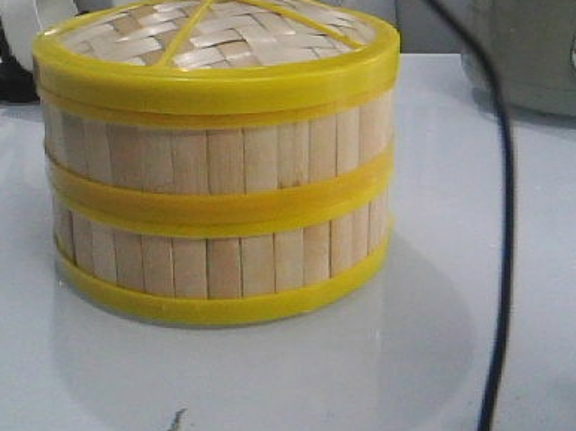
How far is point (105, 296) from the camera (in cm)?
41.3
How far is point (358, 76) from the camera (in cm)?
37.8
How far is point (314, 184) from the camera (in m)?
0.39
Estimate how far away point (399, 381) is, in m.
0.36
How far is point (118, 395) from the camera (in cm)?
35.6
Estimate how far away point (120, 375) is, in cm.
36.9
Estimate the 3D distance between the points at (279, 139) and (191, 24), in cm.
8.8
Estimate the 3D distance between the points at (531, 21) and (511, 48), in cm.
3.1
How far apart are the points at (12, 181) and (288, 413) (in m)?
0.35
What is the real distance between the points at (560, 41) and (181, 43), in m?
0.41
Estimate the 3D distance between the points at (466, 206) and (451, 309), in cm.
14.1
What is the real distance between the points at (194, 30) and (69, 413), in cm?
20.6
